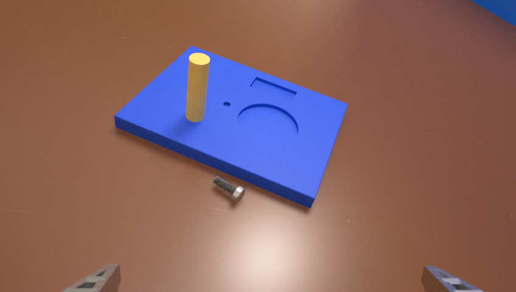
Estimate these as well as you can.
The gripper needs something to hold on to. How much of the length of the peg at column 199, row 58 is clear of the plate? 2.1 inches
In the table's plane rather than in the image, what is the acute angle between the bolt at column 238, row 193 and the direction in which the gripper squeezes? 34 deg
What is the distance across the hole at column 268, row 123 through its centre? 2.0 inches
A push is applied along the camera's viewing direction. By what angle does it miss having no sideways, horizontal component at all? 46 deg
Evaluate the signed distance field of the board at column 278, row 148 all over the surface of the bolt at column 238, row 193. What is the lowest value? 0.4 inches
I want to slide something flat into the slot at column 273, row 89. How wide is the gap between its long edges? 0.7 inches
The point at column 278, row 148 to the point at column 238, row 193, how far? 2.2 inches
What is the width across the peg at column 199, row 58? 0.6 inches
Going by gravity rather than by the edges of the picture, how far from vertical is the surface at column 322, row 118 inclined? 90 deg
